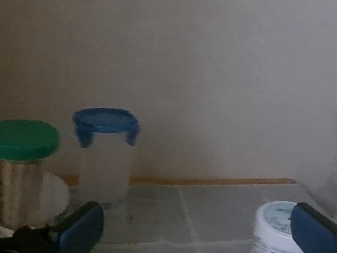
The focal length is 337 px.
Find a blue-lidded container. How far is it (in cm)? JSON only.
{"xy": [105, 158], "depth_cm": 35.5}
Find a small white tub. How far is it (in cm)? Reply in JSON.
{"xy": [274, 241], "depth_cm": 37.5}
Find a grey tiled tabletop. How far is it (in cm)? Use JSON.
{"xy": [157, 230], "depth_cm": 43.9}
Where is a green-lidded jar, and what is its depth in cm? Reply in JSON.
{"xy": [21, 171], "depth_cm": 21.7}
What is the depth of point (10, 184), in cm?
21.5
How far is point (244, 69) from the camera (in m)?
0.562
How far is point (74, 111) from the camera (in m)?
0.515
